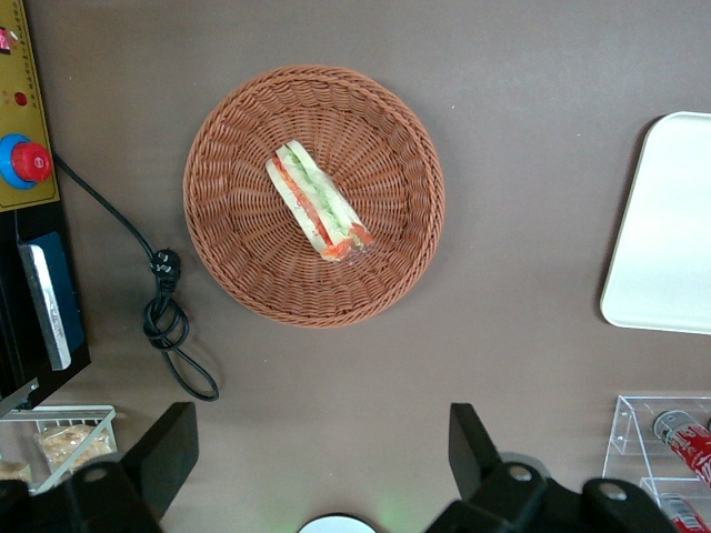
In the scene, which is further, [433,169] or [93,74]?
[93,74]

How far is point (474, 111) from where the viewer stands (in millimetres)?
496

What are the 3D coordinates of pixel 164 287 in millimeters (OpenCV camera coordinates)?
(-249, 19, 553)

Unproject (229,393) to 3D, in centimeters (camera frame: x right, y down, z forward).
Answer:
(-18.6, 17.5, 62.0)

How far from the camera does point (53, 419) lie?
61.6 cm

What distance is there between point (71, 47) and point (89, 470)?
555 millimetres

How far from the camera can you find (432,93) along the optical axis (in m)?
0.492

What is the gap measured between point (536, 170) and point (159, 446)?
1.659 feet

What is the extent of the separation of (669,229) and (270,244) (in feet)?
1.609

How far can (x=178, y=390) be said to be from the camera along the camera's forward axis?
0.620 meters

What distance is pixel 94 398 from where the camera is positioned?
62.8cm

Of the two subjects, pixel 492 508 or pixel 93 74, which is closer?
pixel 492 508

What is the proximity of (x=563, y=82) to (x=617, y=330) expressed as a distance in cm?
32.5

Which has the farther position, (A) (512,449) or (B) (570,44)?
(A) (512,449)

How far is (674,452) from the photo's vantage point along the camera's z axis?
0.579m

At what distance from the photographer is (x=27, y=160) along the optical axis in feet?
1.476

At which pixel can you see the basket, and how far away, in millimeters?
(313, 194), 442 millimeters

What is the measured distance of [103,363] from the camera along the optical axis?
610 millimetres
